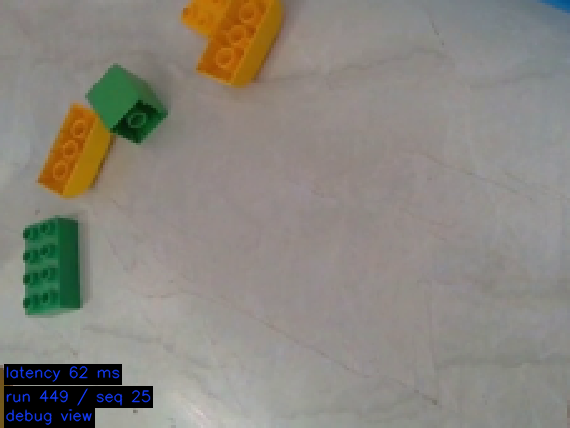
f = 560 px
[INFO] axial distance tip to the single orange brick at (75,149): 30.2 cm.
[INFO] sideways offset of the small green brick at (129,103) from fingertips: Left by 10.2 cm.
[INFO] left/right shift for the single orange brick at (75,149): Left by 15.1 cm.
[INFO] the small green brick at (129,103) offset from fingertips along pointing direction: 28.2 cm.
